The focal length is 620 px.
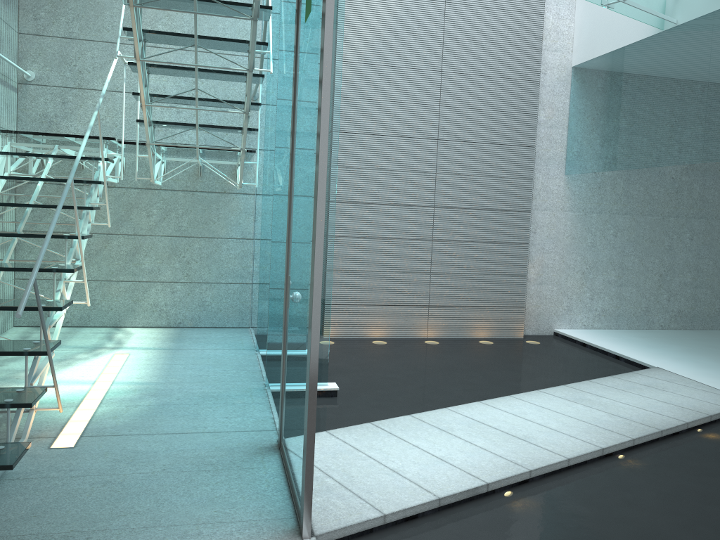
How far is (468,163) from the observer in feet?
19.2

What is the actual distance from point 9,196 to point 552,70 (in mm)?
5052

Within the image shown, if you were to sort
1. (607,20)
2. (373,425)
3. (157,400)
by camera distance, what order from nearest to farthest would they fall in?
1. (373,425)
2. (157,400)
3. (607,20)

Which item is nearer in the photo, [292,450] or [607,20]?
[292,450]

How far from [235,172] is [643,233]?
4234 millimetres

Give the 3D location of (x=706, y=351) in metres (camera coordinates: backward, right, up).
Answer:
(-5.58, 3.10, -0.93)

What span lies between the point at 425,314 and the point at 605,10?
324 cm

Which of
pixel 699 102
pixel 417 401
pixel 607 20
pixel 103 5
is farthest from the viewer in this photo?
pixel 607 20

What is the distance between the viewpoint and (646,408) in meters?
3.76

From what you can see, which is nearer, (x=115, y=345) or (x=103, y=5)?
(x=115, y=345)

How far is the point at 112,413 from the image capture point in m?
3.23

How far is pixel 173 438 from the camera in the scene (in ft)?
9.59

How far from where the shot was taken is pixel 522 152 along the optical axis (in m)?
5.96

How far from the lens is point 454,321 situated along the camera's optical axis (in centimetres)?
593

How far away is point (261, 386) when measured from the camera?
12.6ft

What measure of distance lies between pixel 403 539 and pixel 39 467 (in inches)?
58.9

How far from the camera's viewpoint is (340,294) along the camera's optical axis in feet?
18.6

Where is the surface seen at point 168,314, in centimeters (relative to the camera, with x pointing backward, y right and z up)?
(-550, -169, -58)

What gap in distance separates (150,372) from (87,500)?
1.80 m

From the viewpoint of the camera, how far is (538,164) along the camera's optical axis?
20.4ft

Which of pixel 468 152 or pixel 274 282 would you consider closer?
pixel 274 282

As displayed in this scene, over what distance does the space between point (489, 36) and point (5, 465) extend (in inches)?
202

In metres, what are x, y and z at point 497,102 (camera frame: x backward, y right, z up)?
(-5.87, 1.29, 1.38)
